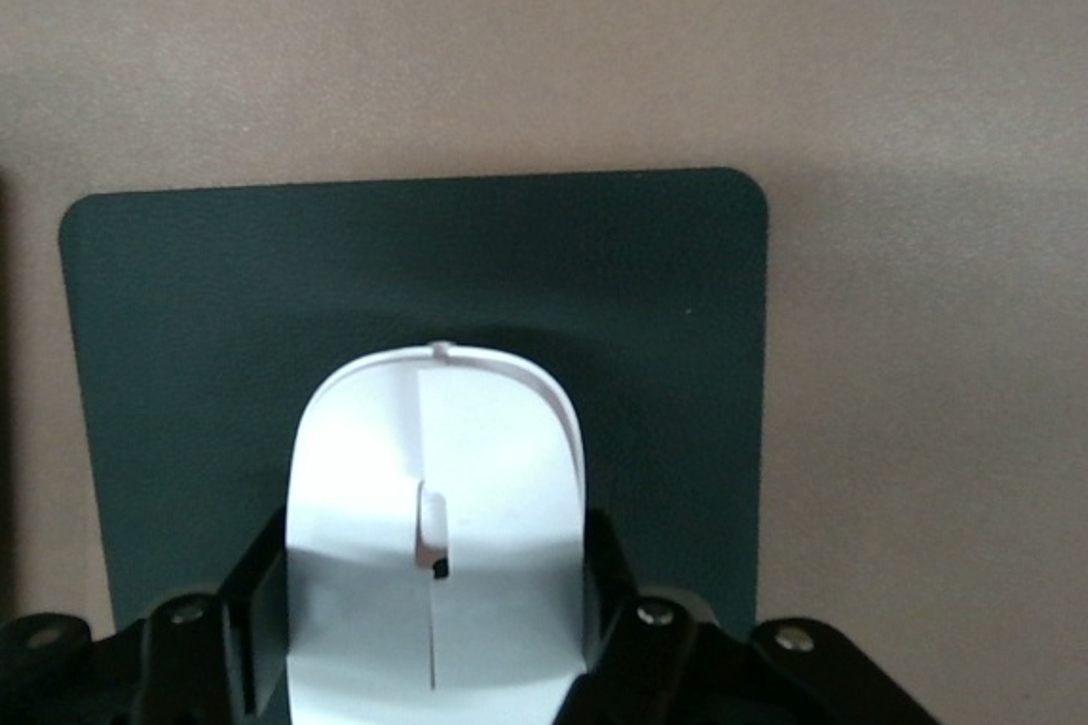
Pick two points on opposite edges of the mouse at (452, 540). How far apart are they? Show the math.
Real span ≈ 5.3 cm
Edges: (287, 540), (581, 540)
Span in pixels = 581 − 287 = 294 px
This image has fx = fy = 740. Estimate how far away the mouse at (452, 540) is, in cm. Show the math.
Distance = focal length × real span / span in pixels = 740 × 5.3 / 294 = 13.3 cm
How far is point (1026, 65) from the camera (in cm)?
16.1
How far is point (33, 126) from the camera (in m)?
0.162
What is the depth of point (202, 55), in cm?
16.0
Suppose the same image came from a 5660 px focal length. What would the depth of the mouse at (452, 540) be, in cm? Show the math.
Distance = focal length × real span / span in pixels = 5660 × 5.3 / 294 = 102.0 cm
